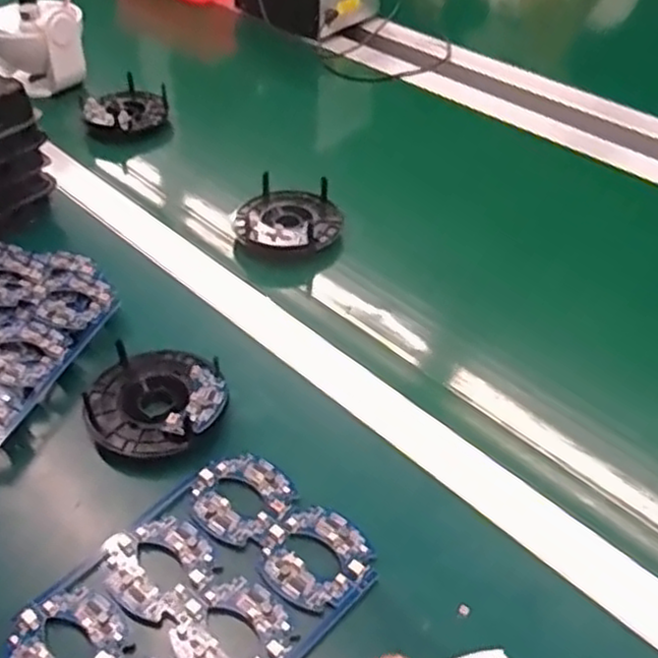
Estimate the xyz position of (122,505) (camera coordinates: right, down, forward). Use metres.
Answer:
(-0.136, 0.116, 0.454)

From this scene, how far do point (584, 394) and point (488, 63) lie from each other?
480 millimetres

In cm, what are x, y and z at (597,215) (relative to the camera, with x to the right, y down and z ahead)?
(36.3, -14.9, 105.3)

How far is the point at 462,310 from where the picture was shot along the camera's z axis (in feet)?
3.904

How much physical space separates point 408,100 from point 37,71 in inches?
19.89

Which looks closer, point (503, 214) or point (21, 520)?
point (21, 520)

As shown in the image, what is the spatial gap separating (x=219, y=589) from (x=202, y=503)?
0.204 feet

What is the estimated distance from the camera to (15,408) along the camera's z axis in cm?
49.4

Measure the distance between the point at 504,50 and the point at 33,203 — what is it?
4.164 ft

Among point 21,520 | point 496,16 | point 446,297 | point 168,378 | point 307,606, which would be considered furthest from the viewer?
point 496,16

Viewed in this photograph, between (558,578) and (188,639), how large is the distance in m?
0.226

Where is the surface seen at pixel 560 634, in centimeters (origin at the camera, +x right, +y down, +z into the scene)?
(13.1, 17.4, 40.5)

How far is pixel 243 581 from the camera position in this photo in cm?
41.4

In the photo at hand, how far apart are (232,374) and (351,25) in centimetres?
70.3

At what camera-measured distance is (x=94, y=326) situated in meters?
0.565

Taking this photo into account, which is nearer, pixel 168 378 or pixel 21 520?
pixel 21 520

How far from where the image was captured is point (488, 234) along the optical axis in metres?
1.138

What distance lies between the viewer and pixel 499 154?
1.085 m

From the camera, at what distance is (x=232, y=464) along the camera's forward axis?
1.560 feet

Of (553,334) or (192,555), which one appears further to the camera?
(553,334)

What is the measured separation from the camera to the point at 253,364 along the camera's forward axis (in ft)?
1.851

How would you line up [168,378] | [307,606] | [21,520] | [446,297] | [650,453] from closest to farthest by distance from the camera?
[307,606], [21,520], [168,378], [650,453], [446,297]

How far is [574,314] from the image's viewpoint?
110.0 cm
